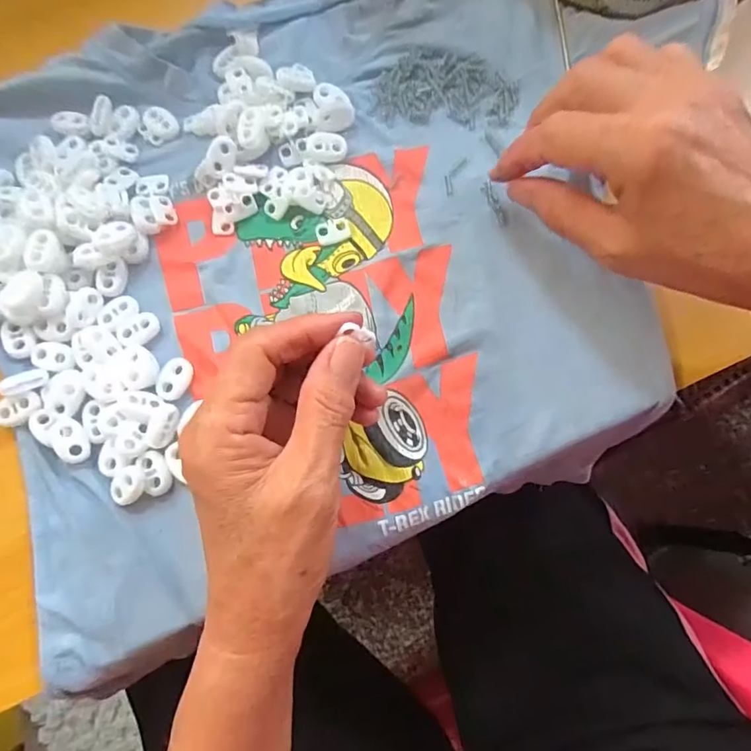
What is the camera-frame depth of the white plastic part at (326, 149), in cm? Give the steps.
Edges: (305, 147), (347, 147)
Physical size parallel to the image plane ~ 2.4 cm
Apparent size = 347 - 305 = 42 px
Focal length ~ 510 px
Depth = focal length * physical size / apparent size = 510 * 2.4 / 42 = 29.1 cm
